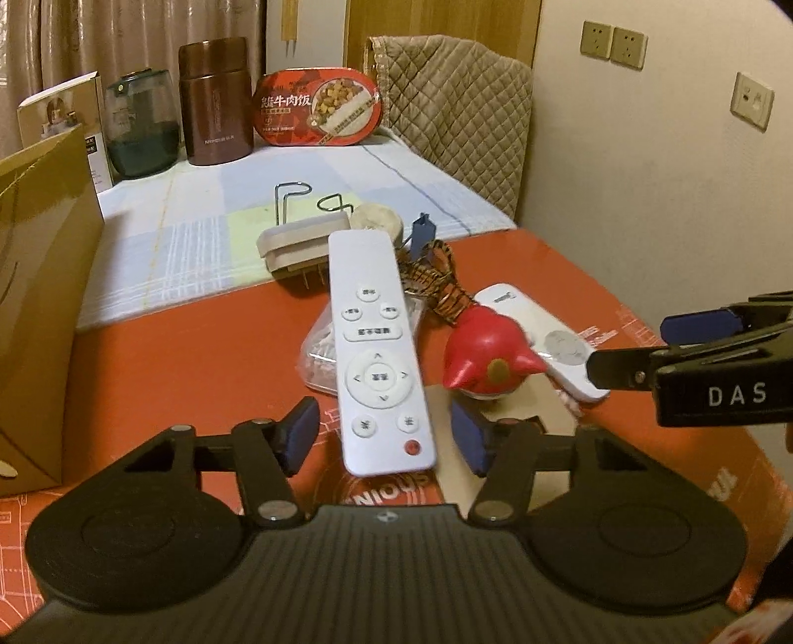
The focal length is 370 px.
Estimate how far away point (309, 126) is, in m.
0.521
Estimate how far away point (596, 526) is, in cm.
4.9
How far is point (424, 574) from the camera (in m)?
0.045
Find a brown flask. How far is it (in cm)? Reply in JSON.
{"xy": [213, 68], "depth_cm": 39.0}
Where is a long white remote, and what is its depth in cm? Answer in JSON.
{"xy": [386, 432], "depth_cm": 15.4}
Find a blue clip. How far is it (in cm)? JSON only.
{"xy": [422, 233], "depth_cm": 28.9}
